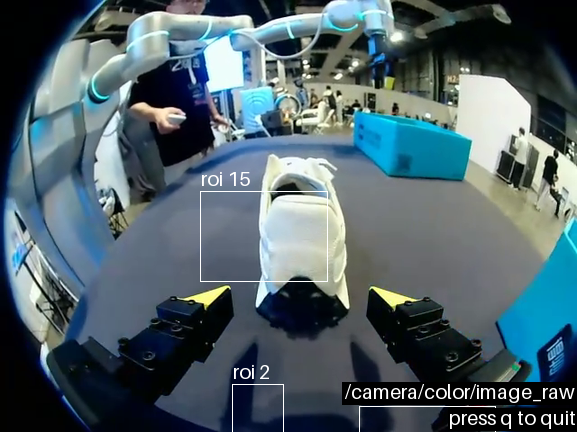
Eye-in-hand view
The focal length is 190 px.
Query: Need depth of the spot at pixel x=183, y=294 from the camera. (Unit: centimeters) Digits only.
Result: 18.6
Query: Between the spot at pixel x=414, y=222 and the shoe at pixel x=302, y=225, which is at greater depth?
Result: spot at pixel x=414, y=222
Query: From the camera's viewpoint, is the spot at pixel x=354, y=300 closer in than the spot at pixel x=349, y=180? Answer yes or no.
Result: yes
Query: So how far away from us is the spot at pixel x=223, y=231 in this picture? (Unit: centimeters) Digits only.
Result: 28.6
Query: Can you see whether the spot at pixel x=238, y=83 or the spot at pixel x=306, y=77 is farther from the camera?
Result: spot at pixel x=306, y=77
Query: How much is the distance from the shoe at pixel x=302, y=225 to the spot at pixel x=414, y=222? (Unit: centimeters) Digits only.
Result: 25.6
